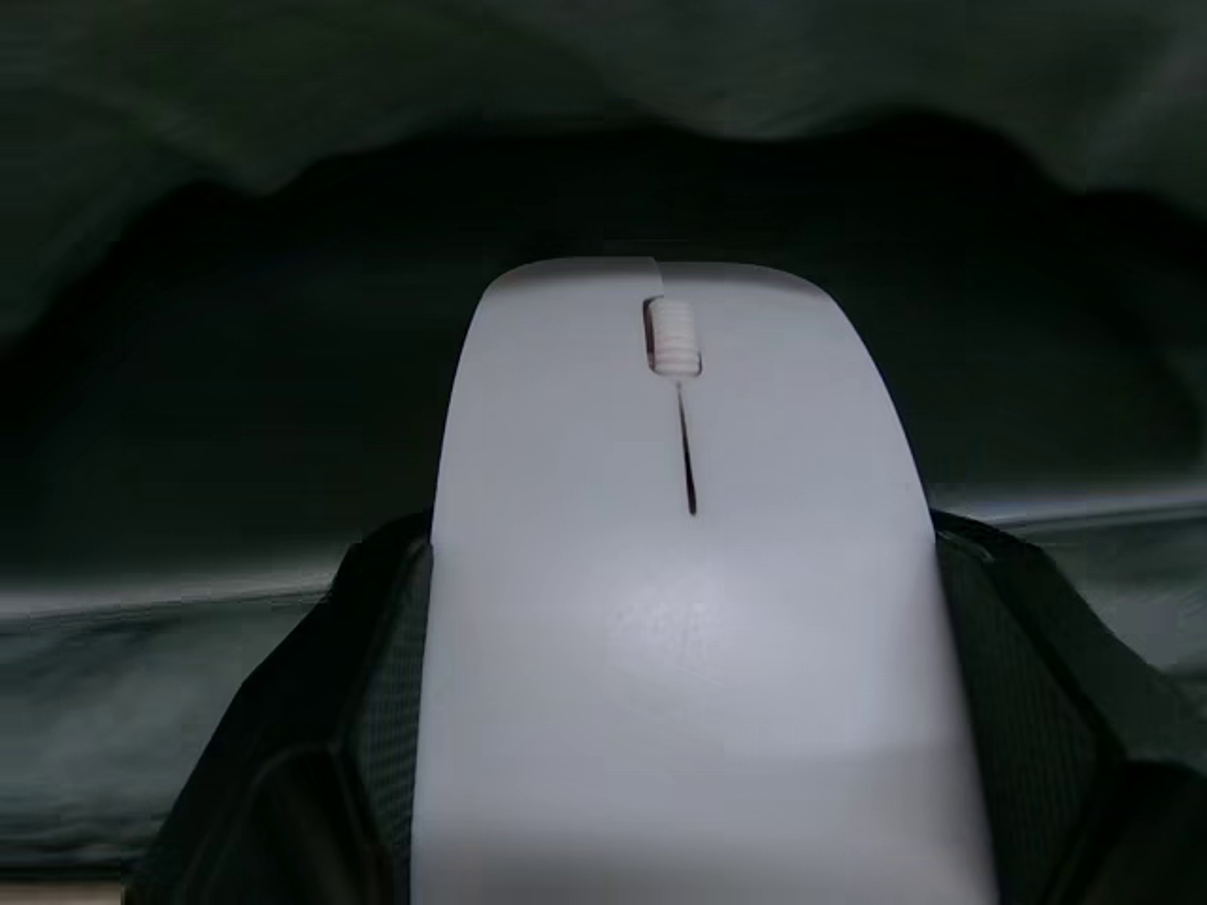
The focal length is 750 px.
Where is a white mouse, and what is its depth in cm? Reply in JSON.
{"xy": [693, 698], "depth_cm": 7.4}
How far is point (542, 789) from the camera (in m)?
0.069
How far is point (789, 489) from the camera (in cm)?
8.7
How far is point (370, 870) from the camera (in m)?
0.063
